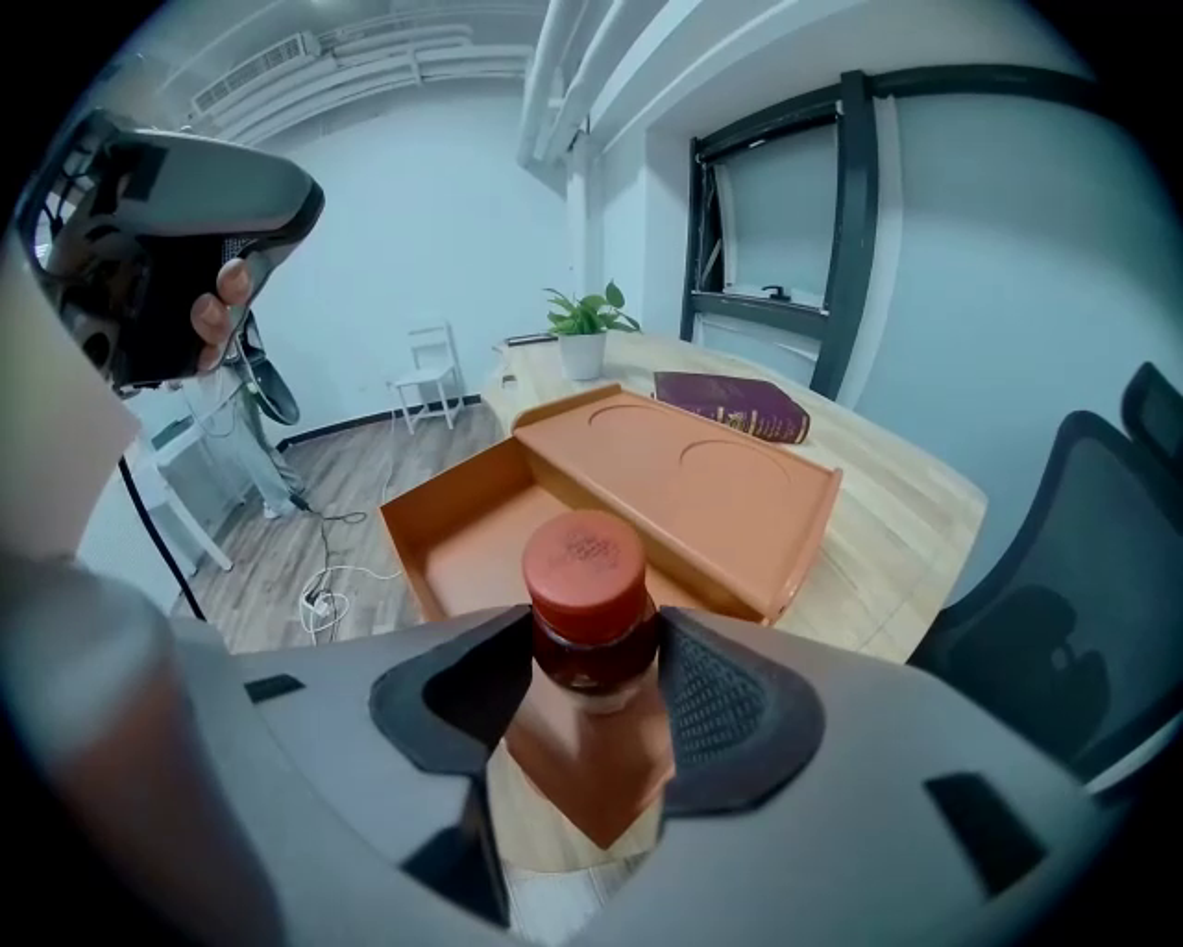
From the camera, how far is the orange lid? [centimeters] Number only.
8

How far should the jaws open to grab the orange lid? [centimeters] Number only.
4

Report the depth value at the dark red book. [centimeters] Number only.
36

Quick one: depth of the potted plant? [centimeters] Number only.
53

